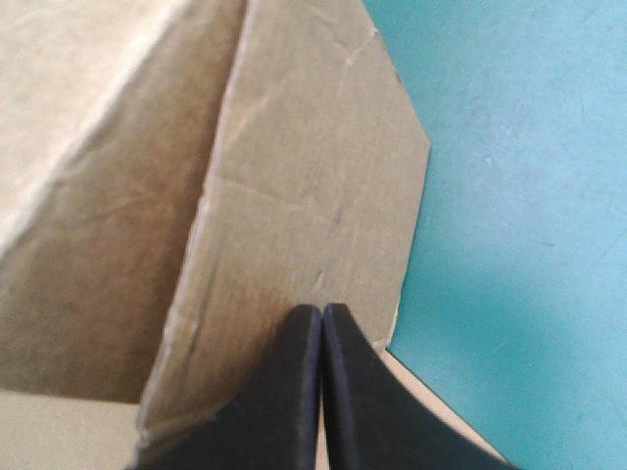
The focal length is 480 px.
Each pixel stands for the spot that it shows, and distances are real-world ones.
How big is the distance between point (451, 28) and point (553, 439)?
20.5 cm

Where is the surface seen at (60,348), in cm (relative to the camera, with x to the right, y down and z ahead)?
(-3.7, 2.0, 7.1)

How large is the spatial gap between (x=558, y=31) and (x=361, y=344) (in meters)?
0.213

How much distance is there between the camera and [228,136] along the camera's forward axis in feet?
0.282

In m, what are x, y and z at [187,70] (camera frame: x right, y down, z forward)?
(-0.020, -0.023, 0.079)

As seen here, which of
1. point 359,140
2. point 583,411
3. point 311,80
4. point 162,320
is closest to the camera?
point 162,320

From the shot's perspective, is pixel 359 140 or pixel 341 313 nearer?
pixel 341 313

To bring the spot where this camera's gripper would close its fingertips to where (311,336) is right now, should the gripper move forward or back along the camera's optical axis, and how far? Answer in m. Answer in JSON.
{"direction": "back", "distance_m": 0.022}

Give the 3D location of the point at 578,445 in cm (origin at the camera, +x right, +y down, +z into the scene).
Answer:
(11.9, 10.4, 21.8)

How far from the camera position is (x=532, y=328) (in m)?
0.230

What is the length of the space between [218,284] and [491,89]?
0.667ft

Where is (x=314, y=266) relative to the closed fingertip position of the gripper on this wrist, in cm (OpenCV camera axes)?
(-0.1, -1.7, 0.7)

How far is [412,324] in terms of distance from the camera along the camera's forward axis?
0.810 ft

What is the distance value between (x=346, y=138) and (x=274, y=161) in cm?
3.8

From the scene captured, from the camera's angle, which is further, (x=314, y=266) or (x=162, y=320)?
(x=314, y=266)

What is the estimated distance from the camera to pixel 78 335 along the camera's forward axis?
7.3 cm

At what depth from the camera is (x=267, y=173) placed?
99 millimetres

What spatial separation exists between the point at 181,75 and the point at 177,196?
0.065 feet

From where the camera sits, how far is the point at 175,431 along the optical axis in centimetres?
8.9

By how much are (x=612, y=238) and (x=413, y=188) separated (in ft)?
0.304

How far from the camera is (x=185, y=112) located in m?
0.081

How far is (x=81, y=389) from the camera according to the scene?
0.247ft

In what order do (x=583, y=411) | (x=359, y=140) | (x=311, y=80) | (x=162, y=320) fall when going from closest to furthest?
(x=162, y=320)
(x=311, y=80)
(x=359, y=140)
(x=583, y=411)

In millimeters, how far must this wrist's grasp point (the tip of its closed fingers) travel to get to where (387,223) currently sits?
80

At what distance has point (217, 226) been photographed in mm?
88

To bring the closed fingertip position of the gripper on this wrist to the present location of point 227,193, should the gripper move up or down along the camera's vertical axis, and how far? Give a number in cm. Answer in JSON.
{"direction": "up", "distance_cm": 3.6}

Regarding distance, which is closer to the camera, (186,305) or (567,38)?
(186,305)
